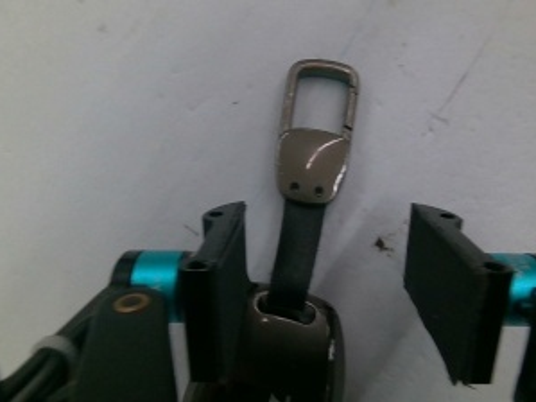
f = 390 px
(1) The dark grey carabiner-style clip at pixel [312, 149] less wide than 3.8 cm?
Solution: yep
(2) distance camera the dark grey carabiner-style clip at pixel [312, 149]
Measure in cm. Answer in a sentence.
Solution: The distance between the lens and the dark grey carabiner-style clip at pixel [312, 149] is 11 cm.
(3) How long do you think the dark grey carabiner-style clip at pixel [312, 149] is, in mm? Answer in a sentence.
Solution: Physically, the dark grey carabiner-style clip at pixel [312, 149] is about 41 mm in length.
